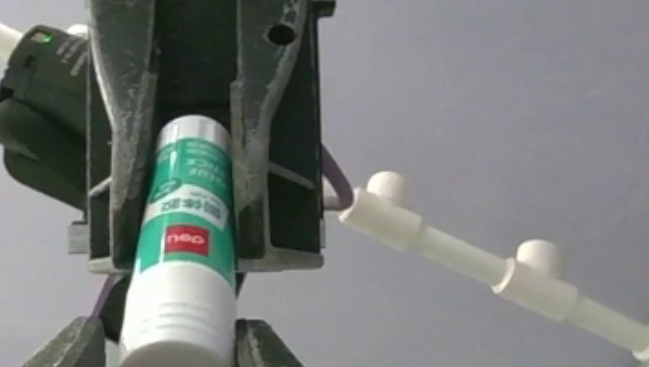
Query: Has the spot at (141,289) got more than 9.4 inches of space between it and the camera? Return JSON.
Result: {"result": false}
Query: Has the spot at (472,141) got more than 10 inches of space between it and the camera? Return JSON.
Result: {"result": true}
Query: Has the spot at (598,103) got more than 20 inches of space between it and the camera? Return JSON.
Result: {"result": true}
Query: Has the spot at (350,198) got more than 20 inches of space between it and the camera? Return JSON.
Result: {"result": true}
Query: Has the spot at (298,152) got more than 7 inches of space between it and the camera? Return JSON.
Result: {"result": true}
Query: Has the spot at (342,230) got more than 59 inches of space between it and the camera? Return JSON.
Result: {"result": false}
